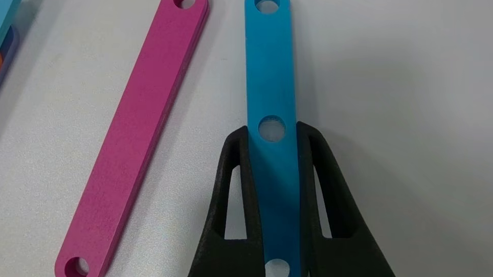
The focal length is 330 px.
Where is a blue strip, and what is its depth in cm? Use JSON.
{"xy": [270, 65], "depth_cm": 12.8}
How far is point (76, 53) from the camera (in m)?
0.141
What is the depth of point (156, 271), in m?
0.129
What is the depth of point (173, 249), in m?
0.130
